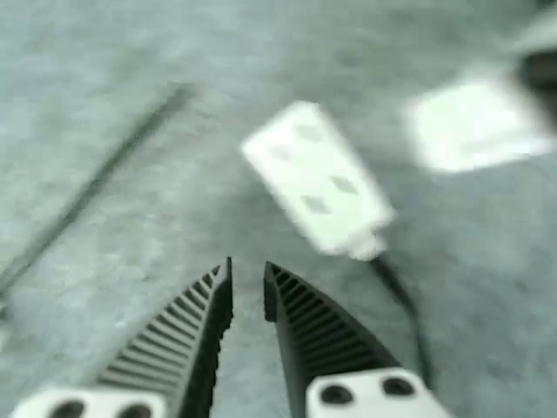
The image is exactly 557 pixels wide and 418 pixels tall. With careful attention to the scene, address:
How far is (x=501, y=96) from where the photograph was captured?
151mm

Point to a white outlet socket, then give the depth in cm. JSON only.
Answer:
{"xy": [317, 178], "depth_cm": 13.8}

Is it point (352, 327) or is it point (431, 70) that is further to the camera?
point (431, 70)

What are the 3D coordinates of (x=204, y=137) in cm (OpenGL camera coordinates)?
(-3.1, 3.1, -16.8)

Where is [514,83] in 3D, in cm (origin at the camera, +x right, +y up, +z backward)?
(9.1, 4.8, -15.1)

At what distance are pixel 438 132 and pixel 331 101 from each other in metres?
0.044

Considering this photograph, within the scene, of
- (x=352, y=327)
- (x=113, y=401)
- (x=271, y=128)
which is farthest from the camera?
(x=271, y=128)

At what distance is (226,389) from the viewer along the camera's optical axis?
0.155 metres

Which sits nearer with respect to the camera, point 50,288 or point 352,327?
point 352,327

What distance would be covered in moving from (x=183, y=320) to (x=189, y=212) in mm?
73

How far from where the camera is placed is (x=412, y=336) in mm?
147

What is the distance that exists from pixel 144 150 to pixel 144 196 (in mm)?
20

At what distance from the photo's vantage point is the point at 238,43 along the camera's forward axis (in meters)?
0.170

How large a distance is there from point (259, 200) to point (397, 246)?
5.7 cm

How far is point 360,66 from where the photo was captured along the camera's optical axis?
16.1 cm

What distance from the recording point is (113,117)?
0.176 meters

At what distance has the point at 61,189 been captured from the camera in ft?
0.577

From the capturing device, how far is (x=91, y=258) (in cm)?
17.0
